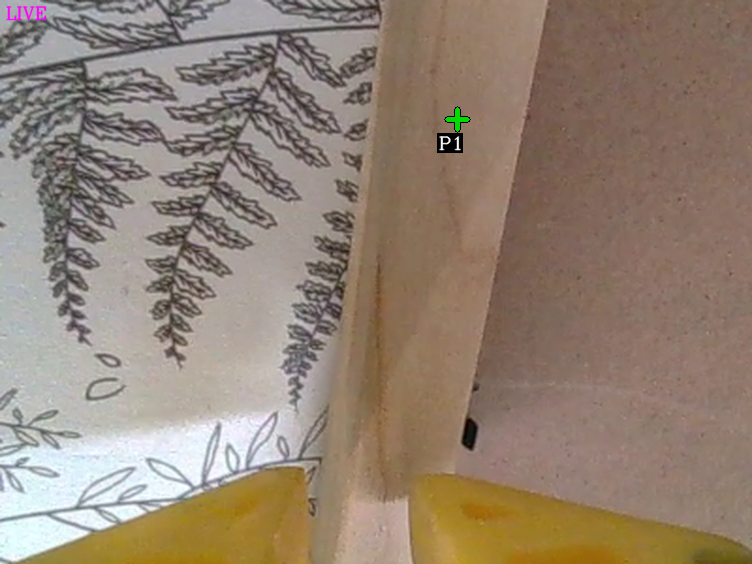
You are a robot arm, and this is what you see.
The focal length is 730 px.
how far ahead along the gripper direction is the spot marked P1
In the pointing direction, the distance still to close between the jaws and the spot marked P1 is 21mm.
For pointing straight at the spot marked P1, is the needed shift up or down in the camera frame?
To be aimed dead at the spot marked P1, I should move in my camera view up.
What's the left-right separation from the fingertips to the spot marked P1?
To be in line with the spot marked P1, the fingertips should slide 8mm right.
